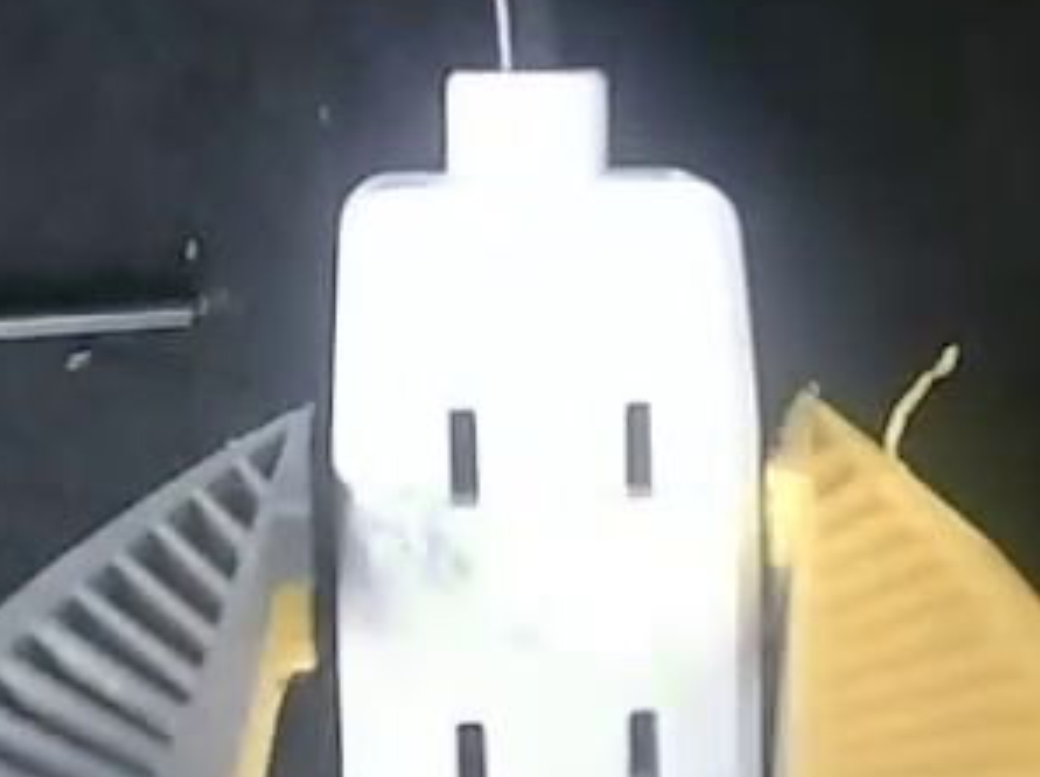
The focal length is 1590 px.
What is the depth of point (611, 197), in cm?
11.8
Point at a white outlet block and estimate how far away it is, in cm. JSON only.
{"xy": [544, 400], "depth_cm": 11.7}
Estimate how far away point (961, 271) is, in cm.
16.3
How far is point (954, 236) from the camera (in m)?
0.161
